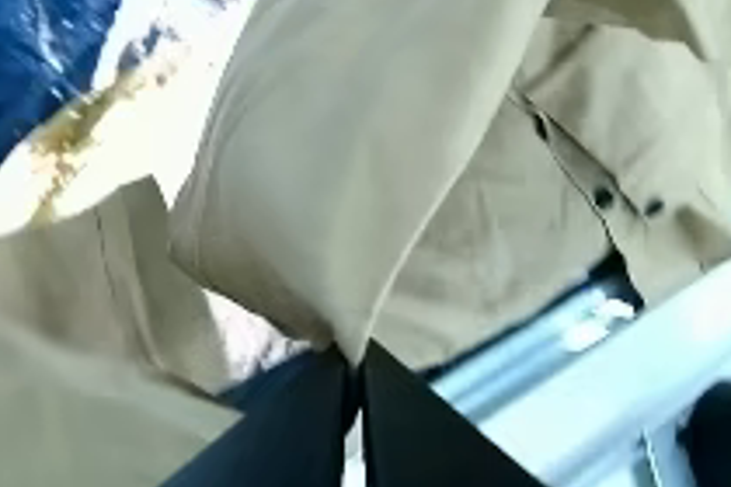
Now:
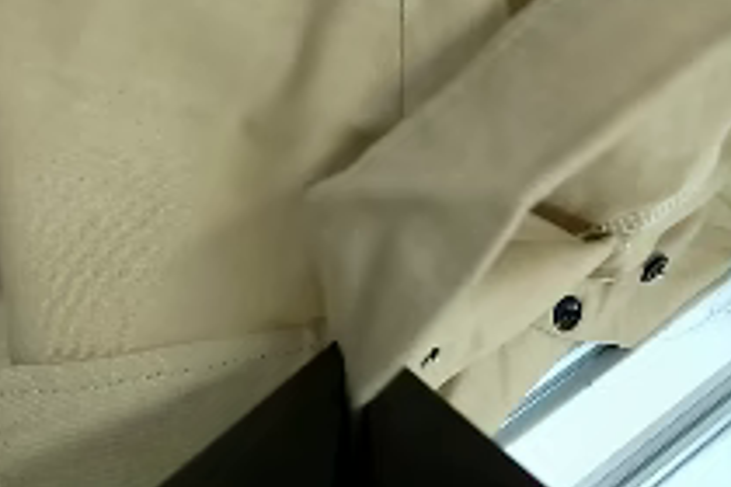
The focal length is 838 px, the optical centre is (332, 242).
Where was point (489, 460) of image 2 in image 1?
on the gripper
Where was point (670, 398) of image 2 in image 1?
[554, 453]
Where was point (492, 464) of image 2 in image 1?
on the gripper
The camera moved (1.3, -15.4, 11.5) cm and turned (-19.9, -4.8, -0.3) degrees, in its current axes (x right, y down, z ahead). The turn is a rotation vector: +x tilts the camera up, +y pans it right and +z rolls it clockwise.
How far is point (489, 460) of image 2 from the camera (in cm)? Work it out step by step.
Match in image 1: it moves with the camera, so can't triangulate
Depth by eye ≈ 13.0 cm
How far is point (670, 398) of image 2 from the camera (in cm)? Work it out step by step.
Match in image 1: (554, 453)
Lens distortion: small
With the camera's turn undone = (554, 453) rotated by (19.9, 4.8, 0.3) degrees = (624, 160)
Parallax in y = 160 − 398 = -238 px
Pixels from centre = 160 − 242 = -82 px
Depth = (focal length × move down − pixels from centre × move ahead) / parallax = (838 × (-15.4) − (-82) × 11.5) / (-238) = (-12905.2 − (-943)) / (-238) = -11962.2 / (-238) = 50.3 cm
